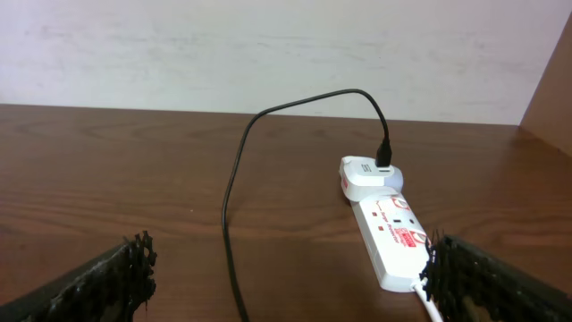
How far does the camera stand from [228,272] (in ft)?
0.908

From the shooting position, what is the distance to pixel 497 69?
57.7 cm

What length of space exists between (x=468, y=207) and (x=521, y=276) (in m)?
0.363

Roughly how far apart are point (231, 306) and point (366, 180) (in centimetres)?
20.3

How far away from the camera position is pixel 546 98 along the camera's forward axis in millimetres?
570

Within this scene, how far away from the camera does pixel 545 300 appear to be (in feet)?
0.186

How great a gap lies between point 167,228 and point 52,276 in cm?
10.6

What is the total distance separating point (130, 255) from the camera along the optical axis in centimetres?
8.5

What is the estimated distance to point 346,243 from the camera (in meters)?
0.313

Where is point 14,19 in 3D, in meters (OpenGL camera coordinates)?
(-0.480, 0.251, -0.515)

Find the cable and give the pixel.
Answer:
[225, 207]

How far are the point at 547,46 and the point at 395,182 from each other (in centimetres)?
49.1

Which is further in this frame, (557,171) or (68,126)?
(68,126)

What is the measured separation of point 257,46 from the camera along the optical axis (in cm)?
54.7

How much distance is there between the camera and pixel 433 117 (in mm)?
628

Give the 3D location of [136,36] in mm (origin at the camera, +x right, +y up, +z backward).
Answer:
(-272, 228, -533)

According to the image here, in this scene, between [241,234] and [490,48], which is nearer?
[241,234]

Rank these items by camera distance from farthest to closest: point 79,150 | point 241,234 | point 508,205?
point 79,150 → point 508,205 → point 241,234
